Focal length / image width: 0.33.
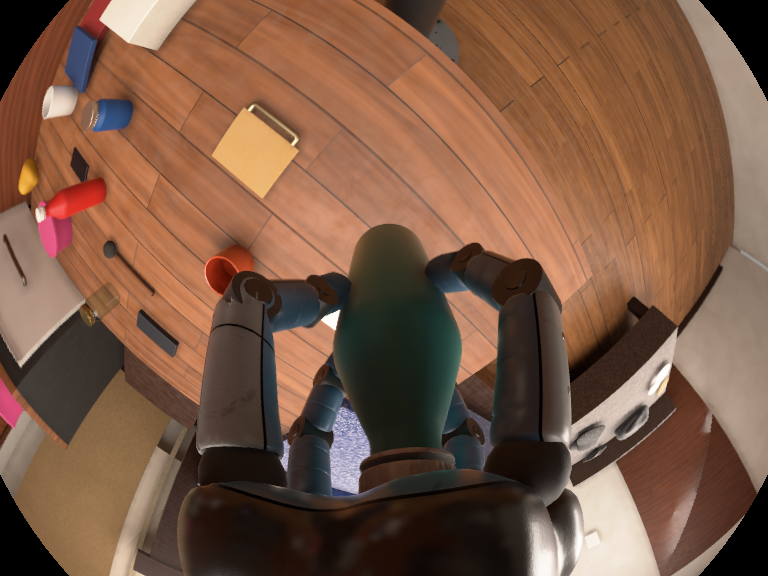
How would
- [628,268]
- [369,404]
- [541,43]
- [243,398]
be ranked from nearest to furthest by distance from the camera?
1. [243,398]
2. [369,404]
3. [541,43]
4. [628,268]

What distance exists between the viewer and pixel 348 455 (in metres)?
0.722

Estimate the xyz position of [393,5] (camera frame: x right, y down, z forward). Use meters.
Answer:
(0.025, -0.746, 0.381)

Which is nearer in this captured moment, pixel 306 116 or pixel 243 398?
pixel 243 398

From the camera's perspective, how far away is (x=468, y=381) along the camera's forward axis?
119.2 centimetres

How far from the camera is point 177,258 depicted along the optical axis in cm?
41.4

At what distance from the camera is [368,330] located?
8.7 centimetres

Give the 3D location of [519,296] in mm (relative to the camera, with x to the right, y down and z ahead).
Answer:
(36, 2, 62)

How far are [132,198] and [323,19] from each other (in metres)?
0.513

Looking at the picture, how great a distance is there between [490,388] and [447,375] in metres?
1.377

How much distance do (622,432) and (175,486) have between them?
12.746ft

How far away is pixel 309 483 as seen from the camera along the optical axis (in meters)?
0.078

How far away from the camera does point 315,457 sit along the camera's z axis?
92 mm

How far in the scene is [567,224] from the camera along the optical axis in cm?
40.1

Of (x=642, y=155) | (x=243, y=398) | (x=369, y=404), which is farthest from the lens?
(x=642, y=155)

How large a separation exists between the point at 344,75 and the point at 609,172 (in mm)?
1581

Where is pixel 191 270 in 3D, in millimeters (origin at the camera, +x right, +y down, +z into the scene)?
(-399, -36, 429)

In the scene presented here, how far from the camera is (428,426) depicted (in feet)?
0.216

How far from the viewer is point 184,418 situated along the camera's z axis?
3.552 ft

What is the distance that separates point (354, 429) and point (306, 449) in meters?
0.629

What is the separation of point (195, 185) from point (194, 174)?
2.1 centimetres

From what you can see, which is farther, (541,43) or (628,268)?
(628,268)

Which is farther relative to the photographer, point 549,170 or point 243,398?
point 549,170
